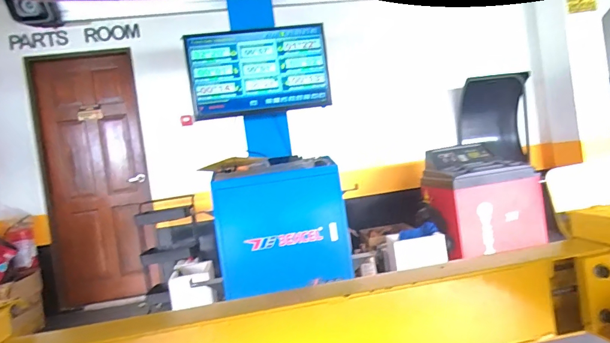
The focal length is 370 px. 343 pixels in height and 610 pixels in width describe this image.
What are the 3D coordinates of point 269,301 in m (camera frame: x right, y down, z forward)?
(-0.064, 0.233, 0.659)

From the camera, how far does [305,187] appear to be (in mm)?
1685

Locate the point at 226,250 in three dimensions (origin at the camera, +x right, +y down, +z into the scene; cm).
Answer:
(-34.9, 35.1, 162.2)

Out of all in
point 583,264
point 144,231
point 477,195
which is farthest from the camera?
point 144,231

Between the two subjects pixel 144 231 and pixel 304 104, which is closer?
pixel 304 104

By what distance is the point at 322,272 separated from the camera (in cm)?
163.5

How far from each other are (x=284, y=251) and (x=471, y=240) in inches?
52.99

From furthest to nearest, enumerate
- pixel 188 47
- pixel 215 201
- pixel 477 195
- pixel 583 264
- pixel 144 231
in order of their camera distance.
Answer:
1. pixel 144 231
2. pixel 477 195
3. pixel 188 47
4. pixel 215 201
5. pixel 583 264

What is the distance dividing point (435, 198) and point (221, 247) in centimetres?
154.7

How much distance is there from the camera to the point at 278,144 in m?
1.973

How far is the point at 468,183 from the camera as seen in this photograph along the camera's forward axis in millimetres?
2330

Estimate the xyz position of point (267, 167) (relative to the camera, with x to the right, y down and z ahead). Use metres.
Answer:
(-0.186, -0.022, 1.823)

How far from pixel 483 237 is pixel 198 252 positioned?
77.21 inches

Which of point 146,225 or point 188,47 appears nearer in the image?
point 188,47

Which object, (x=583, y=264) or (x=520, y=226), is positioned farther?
(x=520, y=226)

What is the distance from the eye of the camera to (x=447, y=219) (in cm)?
235.2

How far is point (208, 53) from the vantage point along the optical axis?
1.804 meters

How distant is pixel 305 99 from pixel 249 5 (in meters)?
0.591

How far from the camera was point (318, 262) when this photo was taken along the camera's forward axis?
5.378 feet

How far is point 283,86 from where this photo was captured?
1854mm

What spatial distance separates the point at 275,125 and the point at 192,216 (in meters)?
1.041

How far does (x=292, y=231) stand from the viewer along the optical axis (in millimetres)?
1664

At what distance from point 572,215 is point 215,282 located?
145.3 cm
